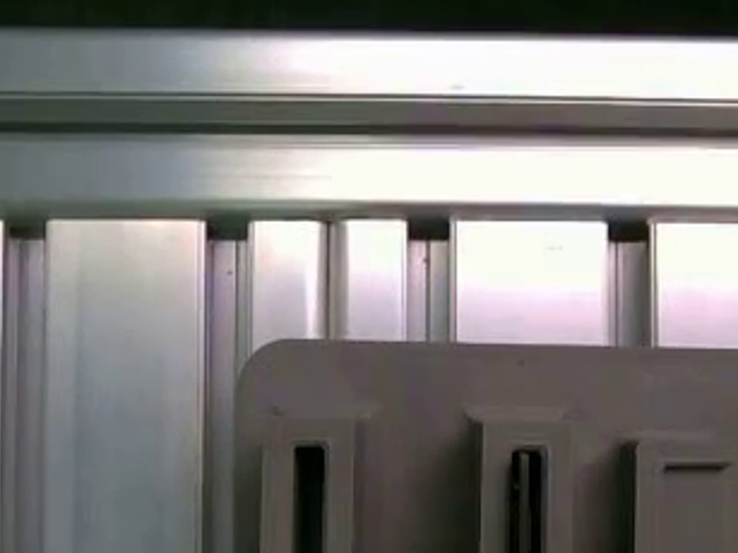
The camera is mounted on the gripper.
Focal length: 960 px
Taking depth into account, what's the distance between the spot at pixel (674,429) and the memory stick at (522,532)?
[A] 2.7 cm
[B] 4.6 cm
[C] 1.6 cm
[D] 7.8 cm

B

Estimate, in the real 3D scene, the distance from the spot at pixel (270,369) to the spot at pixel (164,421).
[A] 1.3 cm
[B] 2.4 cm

B

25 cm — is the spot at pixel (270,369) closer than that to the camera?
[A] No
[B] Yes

B

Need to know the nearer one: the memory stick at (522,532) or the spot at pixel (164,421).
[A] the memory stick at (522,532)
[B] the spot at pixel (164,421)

A

